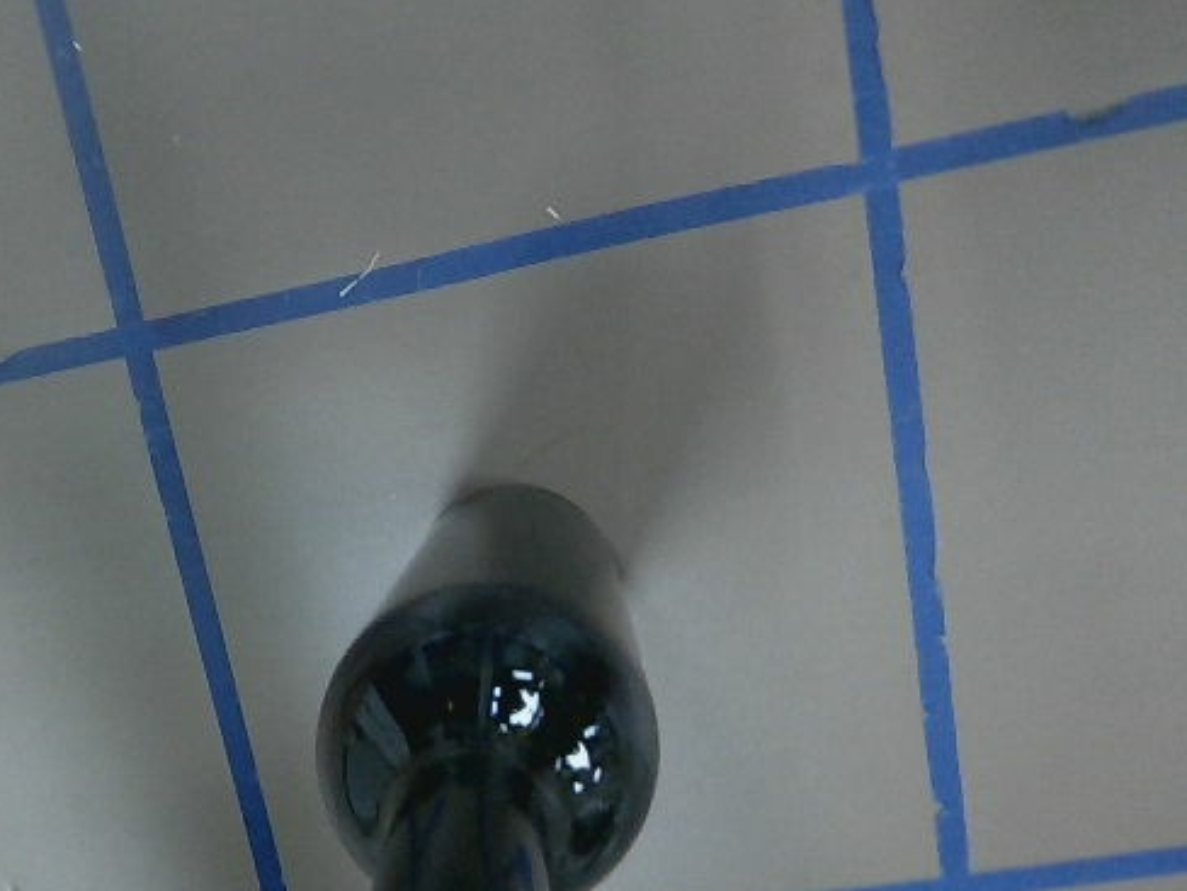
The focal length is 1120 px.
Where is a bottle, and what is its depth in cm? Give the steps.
Pixel: (489, 729)
Endpoints: (333, 814), (644, 814)
Span in pixels = 644 - 333 = 311 px
Real span ≈ 6.2 cm
Depth = focal length × real span / span in pixels = 1120 × 6.2 / 311 = 22.3 cm
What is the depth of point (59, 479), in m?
0.392
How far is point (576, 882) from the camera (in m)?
0.218
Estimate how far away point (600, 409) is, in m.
0.363
